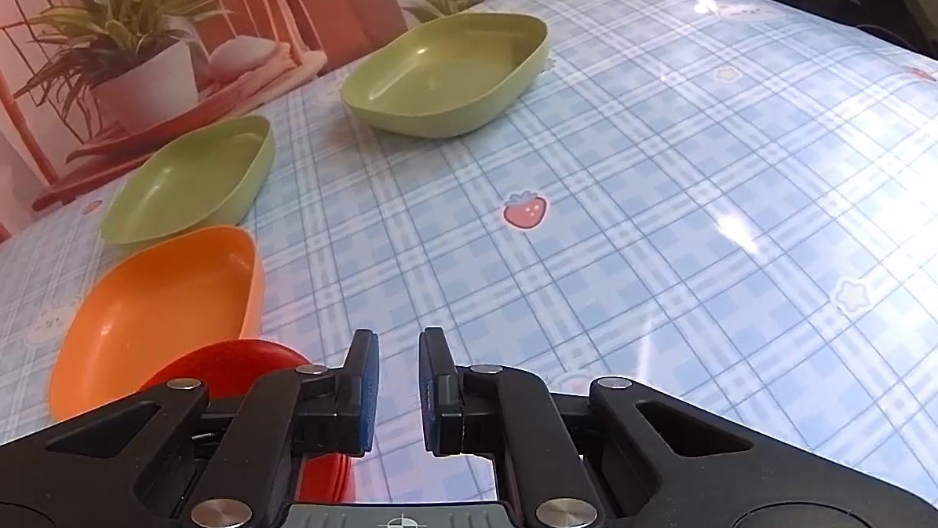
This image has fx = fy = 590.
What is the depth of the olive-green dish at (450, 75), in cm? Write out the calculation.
Actual span ≈ 15.4 cm
Edge pixels: (362, 120), (547, 27)
Apparent span = sqrt((547 - 362)^2 + (120 - 27)^2) = 207 px
Distance = focal length * actual span / apparent span = 590 * 15.4 / 207 = 43.9 cm
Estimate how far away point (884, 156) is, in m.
0.239
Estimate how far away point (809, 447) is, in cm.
16.4
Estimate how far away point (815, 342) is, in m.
0.193
